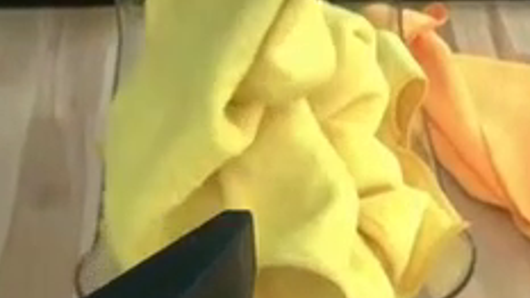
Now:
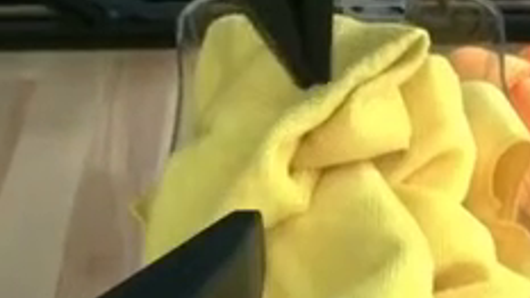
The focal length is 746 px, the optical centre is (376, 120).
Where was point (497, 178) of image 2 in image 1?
[397, 112]
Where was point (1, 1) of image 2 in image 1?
out of view
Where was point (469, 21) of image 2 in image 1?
out of view
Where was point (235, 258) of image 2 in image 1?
on the gripper
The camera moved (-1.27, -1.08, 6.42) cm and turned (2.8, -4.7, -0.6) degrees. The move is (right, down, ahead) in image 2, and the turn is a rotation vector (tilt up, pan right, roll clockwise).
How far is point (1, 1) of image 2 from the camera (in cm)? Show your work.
In image 1: out of view, so can't triangulate
Estimated depth ≈ 52.9 cm
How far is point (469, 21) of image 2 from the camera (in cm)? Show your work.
In image 1: out of view, so can't triangulate
Estimated depth ≈ 40.0 cm
